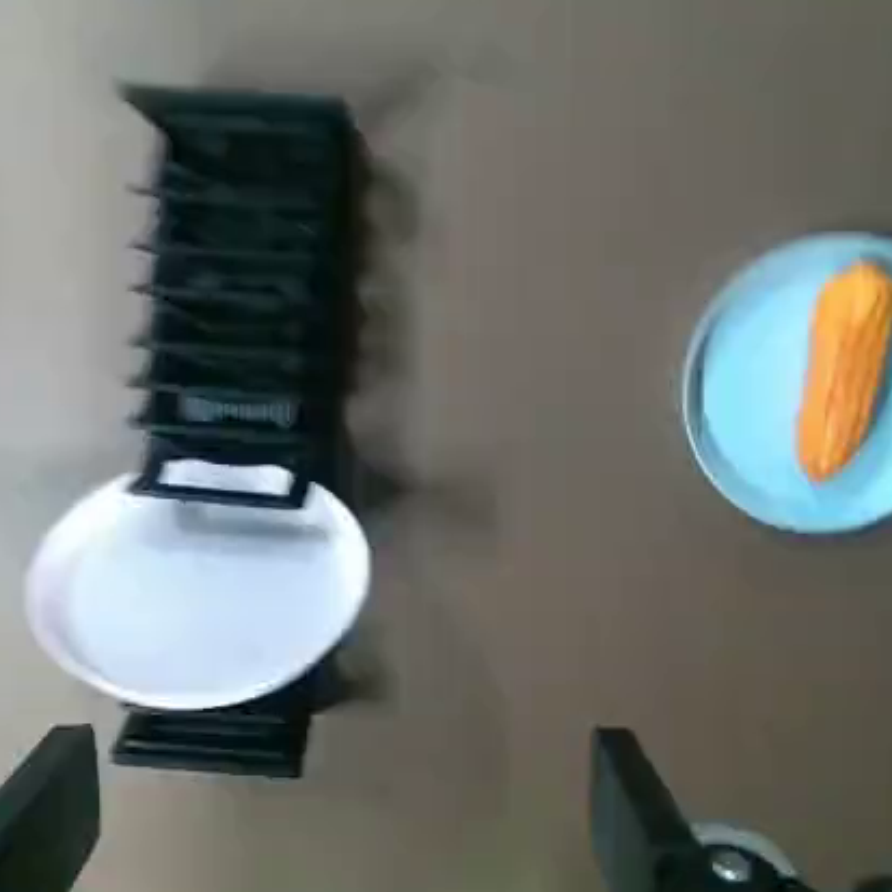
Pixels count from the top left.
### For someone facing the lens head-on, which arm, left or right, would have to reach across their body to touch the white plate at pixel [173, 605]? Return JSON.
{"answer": "left"}

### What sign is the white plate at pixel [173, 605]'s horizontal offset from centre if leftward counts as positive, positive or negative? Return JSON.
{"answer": "positive"}

